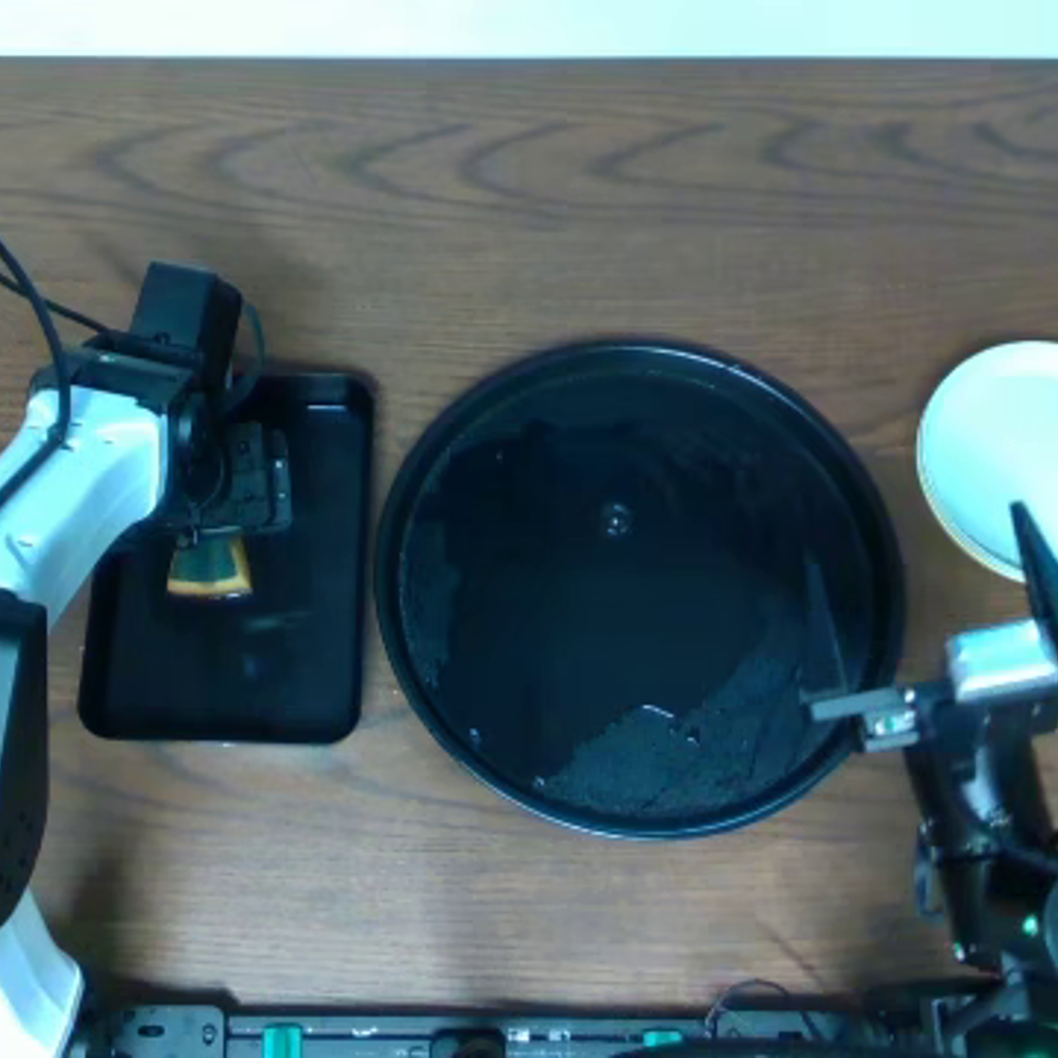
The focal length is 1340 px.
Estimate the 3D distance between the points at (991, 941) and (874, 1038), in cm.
12.8
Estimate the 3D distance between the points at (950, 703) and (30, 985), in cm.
44.7
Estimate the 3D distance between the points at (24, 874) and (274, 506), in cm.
37.1
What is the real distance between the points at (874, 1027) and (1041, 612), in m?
0.234
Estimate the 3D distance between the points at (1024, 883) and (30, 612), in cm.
41.2
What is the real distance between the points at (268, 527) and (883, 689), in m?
0.389
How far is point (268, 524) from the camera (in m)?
0.852
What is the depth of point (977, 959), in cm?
60.6
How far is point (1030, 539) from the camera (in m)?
0.631
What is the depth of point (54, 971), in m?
0.665
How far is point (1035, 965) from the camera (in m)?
0.562
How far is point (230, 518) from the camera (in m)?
0.833
